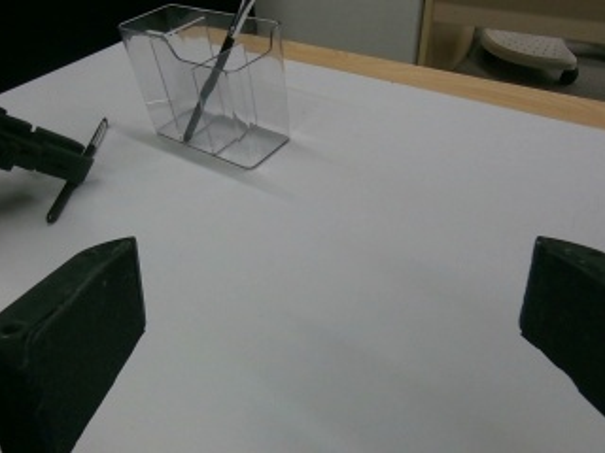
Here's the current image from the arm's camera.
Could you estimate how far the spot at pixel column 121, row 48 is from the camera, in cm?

The spot at pixel column 121, row 48 lies at roughly 58.0 cm from the camera.

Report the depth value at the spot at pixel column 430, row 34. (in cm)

The estimated depth of the spot at pixel column 430, row 34 from the camera is 140.0 cm.

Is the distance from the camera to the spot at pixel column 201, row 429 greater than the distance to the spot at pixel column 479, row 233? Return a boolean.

False

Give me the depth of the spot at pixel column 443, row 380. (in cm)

The depth of the spot at pixel column 443, row 380 is 20.7 cm.

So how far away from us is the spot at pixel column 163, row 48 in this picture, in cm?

From the lens, the spot at pixel column 163, row 48 is about 30.8 cm away.

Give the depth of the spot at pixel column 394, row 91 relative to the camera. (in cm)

The estimated depth of the spot at pixel column 394, row 91 from the camera is 42.5 cm.

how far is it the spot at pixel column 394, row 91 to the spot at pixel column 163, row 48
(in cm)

The distance separating the spot at pixel column 394, row 91 and the spot at pixel column 163, row 48 is roughly 23.2 cm.

